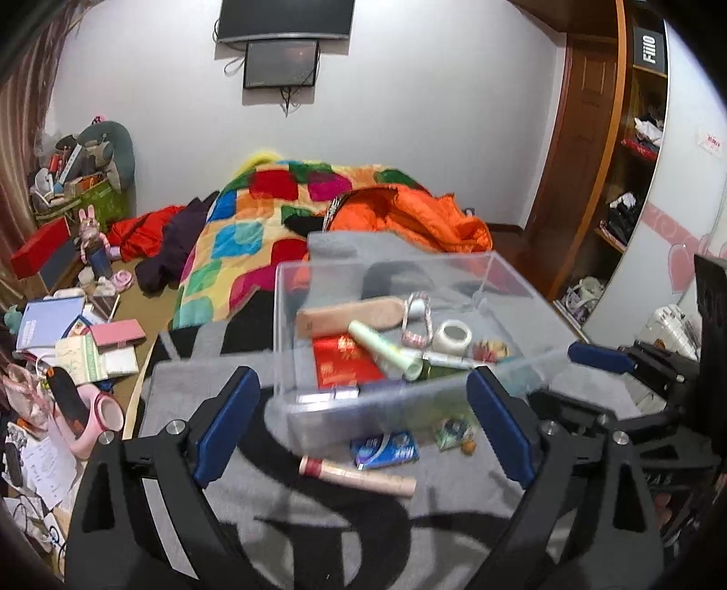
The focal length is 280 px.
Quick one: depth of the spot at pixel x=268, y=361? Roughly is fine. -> 0.26 metres
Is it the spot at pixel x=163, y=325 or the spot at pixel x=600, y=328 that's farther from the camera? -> the spot at pixel x=600, y=328
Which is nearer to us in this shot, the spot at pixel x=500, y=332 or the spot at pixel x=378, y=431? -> the spot at pixel x=378, y=431
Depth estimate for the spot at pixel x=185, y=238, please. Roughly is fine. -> 0.73 metres
